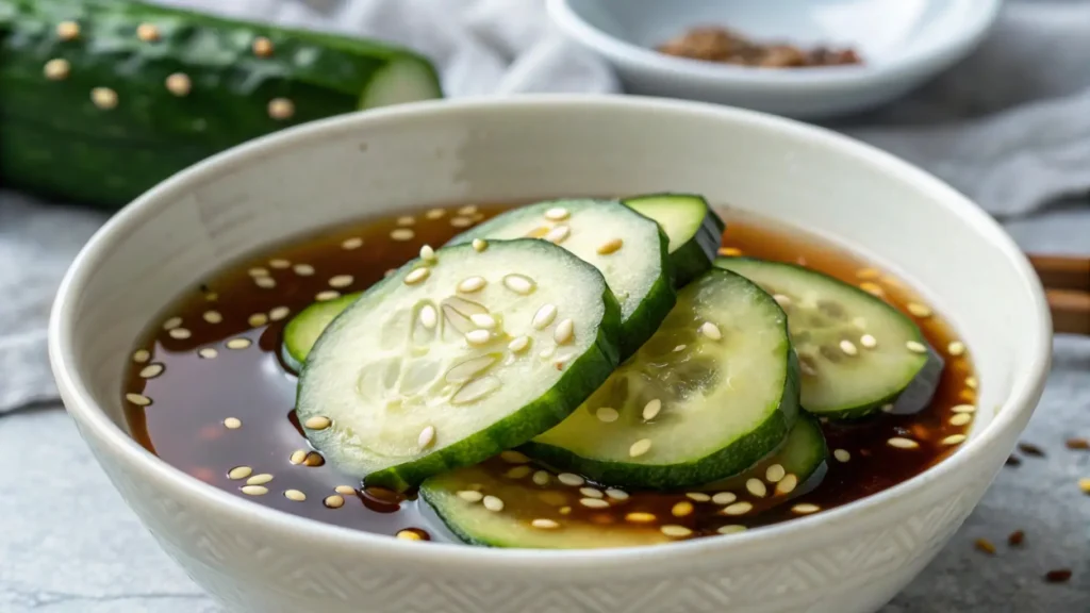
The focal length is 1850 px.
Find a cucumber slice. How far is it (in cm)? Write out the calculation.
Pixel: (458, 360)
Edge pixels: (306, 430), (610, 293)
Size in the image = sqrt((610 - 306)^2 + (430 - 293)^2) = 333 px
Actual size: about 4.6 cm
Depth = focal length * actual size / size in the image = 1850 * 4.6 / 333 = 25.6 cm
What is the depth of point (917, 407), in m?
0.28
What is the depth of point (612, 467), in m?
0.25
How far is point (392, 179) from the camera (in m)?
0.33
